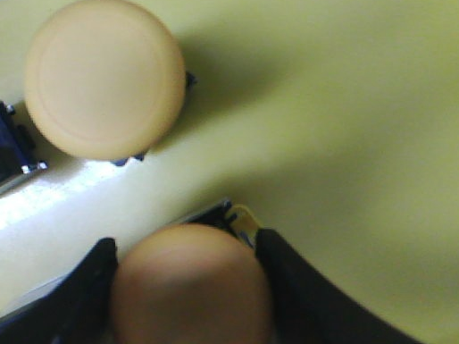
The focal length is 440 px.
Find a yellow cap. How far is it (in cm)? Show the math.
Position in the image: (105, 71)
Edges: (25, 78), (184, 78)
Size in the image = 184 - 25 = 159 px
Physical size ≈ 3.8 cm
Distance from the camera = focal length · physical size / size in the image = 440 · 3.8 / 159 = 10.5 cm
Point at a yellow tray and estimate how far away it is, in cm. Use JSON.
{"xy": [325, 118], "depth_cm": 17.6}
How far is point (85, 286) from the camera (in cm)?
8.7
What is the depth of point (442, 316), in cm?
17.6
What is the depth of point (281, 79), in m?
0.18
